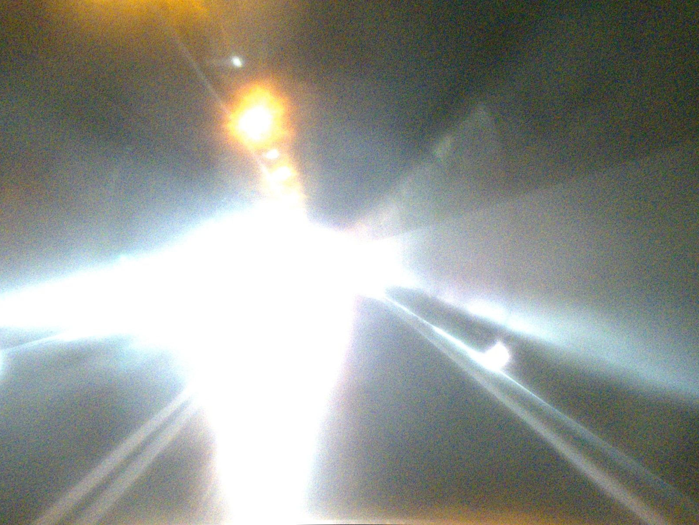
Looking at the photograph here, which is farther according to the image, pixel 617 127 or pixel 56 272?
pixel 56 272

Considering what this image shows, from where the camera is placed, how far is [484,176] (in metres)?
16.4

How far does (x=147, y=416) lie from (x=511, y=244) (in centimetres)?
981

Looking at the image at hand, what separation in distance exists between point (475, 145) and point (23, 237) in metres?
10.4

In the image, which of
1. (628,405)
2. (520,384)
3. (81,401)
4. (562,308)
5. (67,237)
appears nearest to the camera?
(81,401)

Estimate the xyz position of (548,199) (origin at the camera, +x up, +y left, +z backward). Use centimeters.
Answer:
(105, -348, -1228)

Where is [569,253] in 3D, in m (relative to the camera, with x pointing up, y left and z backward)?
(0.14, -3.47, -11.11)

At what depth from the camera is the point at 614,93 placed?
889cm

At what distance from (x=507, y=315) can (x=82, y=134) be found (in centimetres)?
1113

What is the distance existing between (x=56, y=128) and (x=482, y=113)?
31.2 ft

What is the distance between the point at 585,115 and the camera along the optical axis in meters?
10.0

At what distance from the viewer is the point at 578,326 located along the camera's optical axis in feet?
33.9

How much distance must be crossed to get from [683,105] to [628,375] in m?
3.01

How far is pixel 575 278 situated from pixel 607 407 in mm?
4078

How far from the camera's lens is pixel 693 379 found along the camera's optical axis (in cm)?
698

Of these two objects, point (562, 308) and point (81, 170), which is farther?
point (81, 170)

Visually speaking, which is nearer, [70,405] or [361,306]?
[70,405]

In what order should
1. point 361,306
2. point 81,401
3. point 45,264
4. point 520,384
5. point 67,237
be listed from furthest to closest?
point 361,306
point 67,237
point 45,264
point 520,384
point 81,401

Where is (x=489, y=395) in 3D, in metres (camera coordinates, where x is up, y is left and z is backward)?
(-1.51, -1.67, -8.40)

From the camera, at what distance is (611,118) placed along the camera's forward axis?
30.4 feet

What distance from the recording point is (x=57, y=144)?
1617 cm

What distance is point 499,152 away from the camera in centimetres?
1465

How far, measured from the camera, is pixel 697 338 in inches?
278
